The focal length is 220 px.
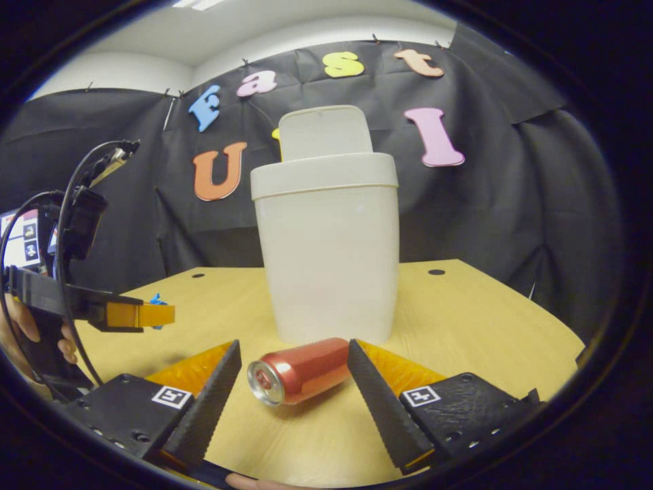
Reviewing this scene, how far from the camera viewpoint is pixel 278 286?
0.960ft

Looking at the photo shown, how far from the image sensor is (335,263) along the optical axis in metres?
0.272

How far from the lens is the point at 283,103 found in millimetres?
774

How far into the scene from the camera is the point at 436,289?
464 mm

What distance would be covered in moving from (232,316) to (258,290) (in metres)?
0.165

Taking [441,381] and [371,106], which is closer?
[441,381]

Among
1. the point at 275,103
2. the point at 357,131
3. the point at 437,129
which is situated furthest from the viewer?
the point at 275,103

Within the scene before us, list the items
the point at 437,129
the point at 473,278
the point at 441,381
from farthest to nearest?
the point at 437,129
the point at 473,278
the point at 441,381

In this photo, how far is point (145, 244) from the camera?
2.648 feet

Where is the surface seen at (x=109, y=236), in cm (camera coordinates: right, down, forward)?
(-98.2, -5.9, 62.0)

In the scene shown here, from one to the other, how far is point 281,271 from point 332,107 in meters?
0.408

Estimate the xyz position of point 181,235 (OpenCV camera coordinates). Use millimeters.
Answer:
(-718, -59, 915)

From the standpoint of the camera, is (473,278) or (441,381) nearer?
(441,381)

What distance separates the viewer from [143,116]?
0.690m

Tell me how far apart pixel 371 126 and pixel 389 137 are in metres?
0.087

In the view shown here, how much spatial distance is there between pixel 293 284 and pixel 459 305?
13.04 inches

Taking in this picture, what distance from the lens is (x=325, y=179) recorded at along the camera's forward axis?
0.815 ft

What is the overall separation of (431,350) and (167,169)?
133.2cm

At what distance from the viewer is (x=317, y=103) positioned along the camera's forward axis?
2.441 feet

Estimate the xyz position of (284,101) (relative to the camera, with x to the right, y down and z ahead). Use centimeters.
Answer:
(-15.7, -74.3, 77.2)

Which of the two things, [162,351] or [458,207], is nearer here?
[162,351]

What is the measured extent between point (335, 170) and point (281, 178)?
6.6 centimetres

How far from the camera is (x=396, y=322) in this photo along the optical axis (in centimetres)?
34.7
